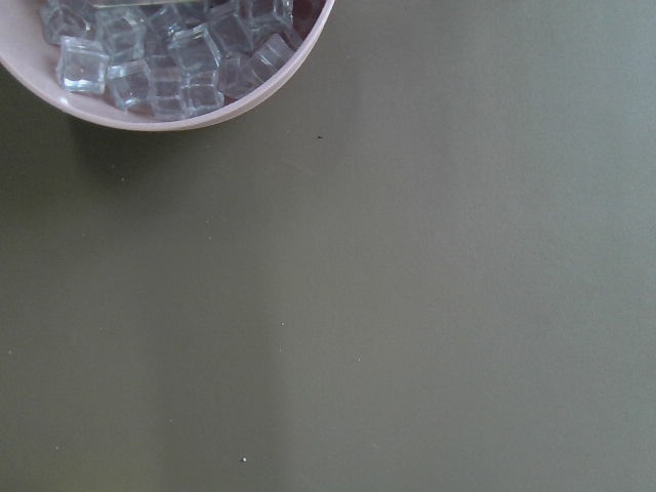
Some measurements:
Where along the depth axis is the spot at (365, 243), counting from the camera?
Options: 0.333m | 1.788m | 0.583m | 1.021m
0.333m
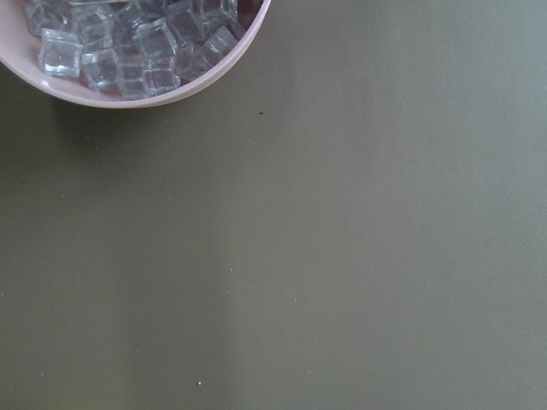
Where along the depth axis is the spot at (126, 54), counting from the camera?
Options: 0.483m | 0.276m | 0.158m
0.276m
